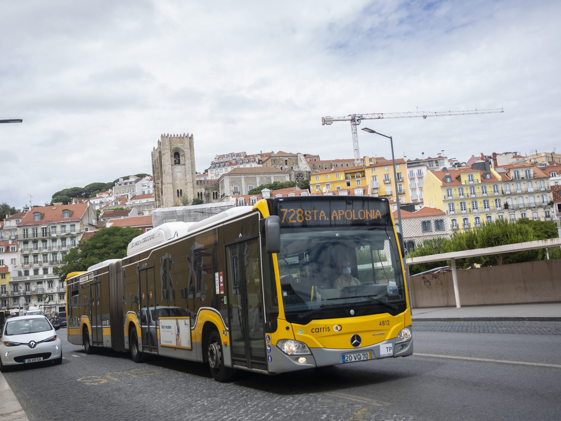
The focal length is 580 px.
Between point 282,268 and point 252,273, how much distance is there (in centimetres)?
81

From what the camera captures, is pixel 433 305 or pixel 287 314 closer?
pixel 287 314

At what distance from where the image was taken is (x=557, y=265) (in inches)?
961

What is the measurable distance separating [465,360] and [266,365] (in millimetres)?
3829

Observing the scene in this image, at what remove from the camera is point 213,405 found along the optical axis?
8.16m

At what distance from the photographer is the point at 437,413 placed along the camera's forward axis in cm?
638

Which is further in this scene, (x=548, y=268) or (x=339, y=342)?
(x=548, y=268)

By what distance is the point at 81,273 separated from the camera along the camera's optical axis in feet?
73.7

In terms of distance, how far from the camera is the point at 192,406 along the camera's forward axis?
8275 millimetres

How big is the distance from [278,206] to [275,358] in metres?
2.20

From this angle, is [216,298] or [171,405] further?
[216,298]

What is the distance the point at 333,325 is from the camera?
27.0 feet

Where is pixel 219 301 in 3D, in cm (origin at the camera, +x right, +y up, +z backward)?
(-106, -159, -1017)

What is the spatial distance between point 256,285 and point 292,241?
0.91m

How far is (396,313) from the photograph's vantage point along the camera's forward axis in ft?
28.8

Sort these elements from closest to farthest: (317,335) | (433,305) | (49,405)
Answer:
(317,335), (49,405), (433,305)

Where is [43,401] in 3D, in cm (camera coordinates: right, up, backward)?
(-419, -337, -1038)

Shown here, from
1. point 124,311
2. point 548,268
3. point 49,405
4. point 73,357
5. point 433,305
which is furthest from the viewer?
point 433,305

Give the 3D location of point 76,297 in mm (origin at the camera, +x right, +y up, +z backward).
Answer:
(-7705, -3272, -22121)

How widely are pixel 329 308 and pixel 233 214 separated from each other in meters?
2.62

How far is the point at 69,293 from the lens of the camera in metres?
23.3

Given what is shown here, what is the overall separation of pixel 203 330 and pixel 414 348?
5.15 meters

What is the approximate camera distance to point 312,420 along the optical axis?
6.56m
